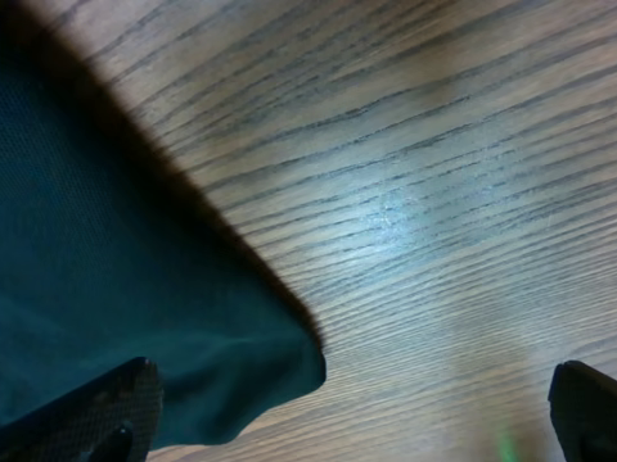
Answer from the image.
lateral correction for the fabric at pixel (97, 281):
left
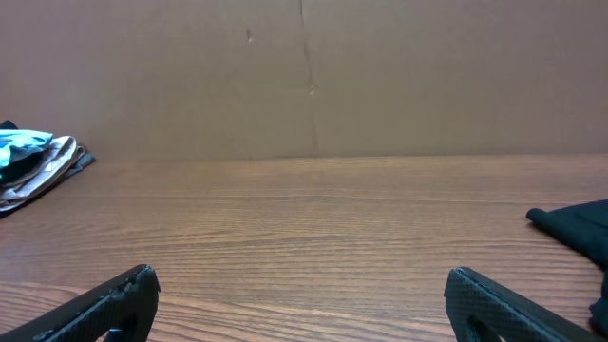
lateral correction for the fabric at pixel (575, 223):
right
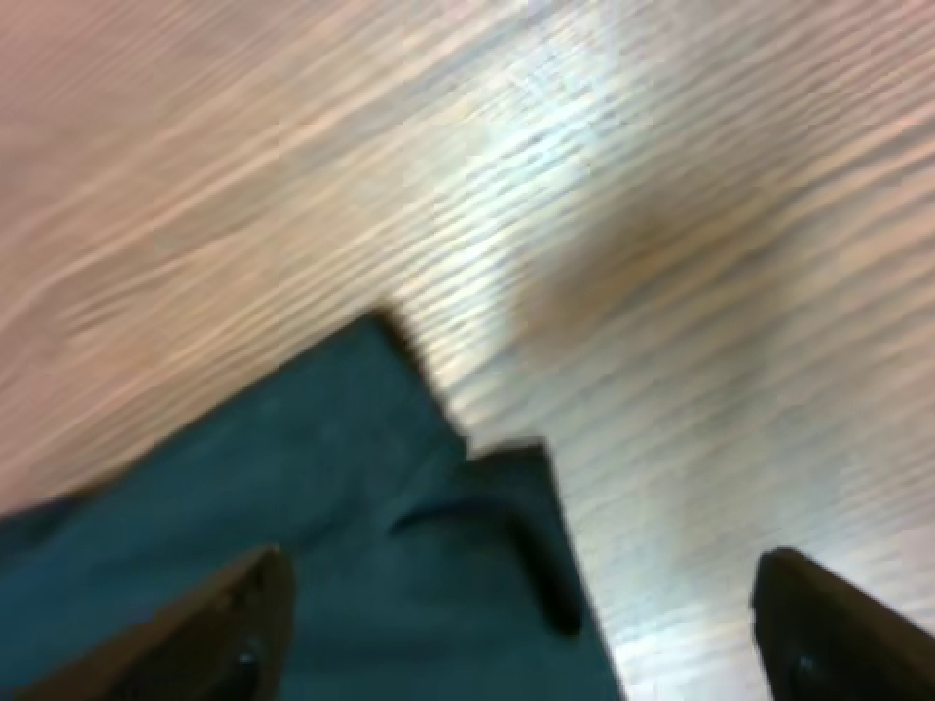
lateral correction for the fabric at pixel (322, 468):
left
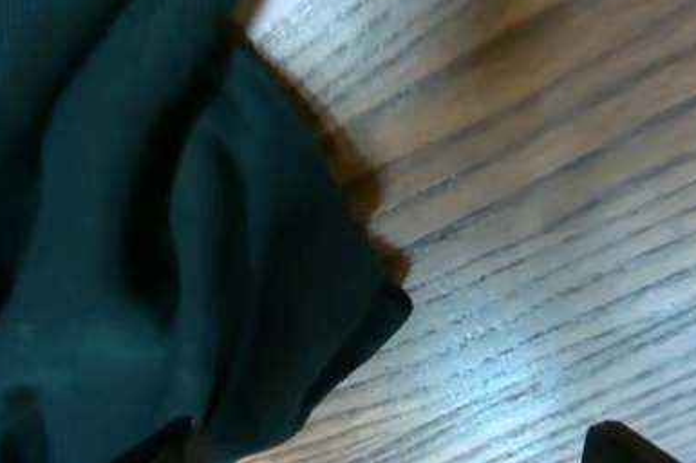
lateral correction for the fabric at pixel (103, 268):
left
